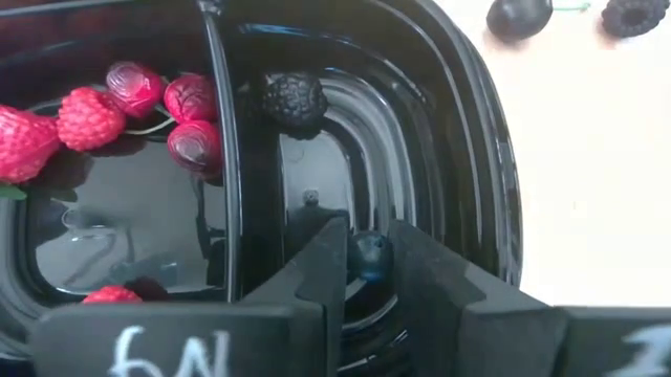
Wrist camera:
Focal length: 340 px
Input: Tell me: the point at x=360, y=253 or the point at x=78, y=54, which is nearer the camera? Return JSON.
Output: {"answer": "point at x=360, y=253"}
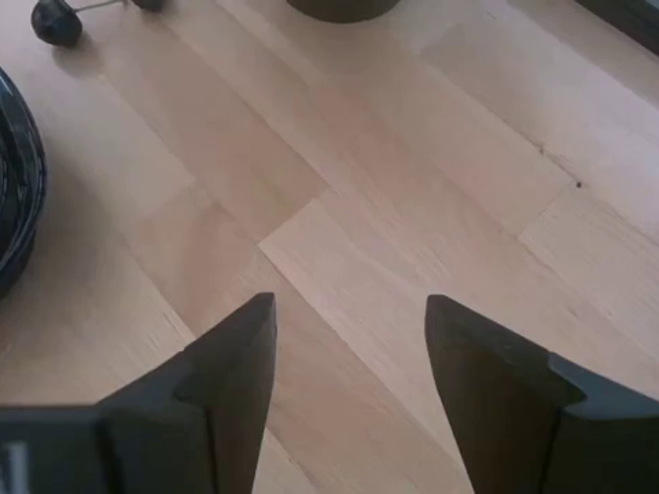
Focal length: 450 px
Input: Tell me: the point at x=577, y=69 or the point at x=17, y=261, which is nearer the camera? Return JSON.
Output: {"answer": "point at x=17, y=261"}
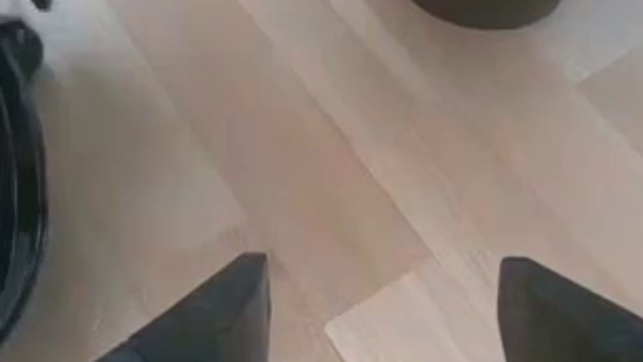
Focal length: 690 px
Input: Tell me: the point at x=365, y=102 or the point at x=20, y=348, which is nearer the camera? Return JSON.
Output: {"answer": "point at x=20, y=348"}
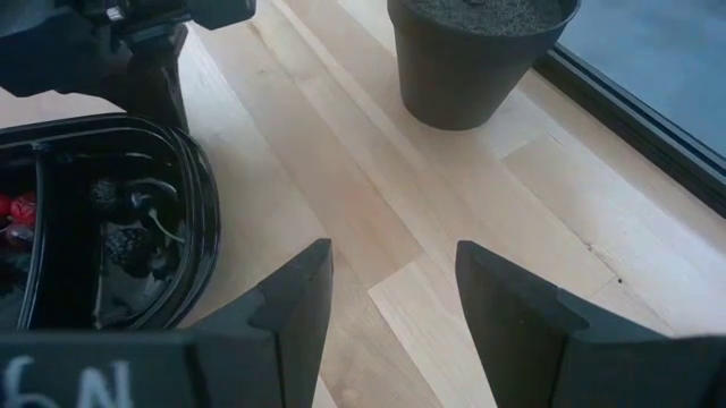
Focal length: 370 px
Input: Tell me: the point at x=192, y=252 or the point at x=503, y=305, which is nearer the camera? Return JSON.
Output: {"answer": "point at x=503, y=305"}
